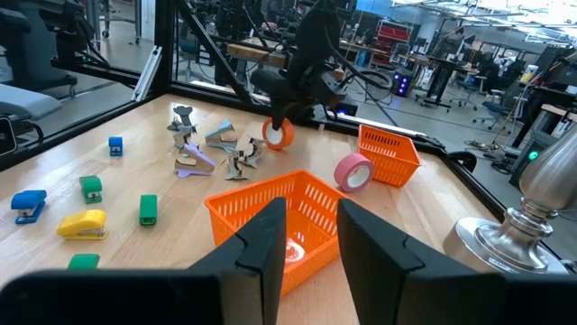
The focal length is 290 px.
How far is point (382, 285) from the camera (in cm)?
6.7
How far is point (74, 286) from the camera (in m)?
0.033
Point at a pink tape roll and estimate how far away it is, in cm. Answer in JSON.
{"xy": [355, 167], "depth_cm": 44.9}
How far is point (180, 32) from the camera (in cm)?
69.3
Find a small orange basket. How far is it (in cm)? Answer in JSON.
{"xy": [388, 159], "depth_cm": 51.6}
